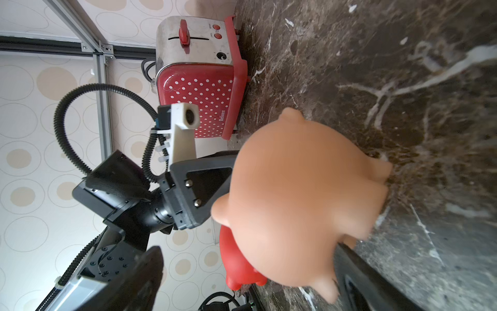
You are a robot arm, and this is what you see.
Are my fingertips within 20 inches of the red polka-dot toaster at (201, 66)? Yes
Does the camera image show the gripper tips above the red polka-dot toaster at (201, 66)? No
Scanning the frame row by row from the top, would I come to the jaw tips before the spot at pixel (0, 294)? Yes
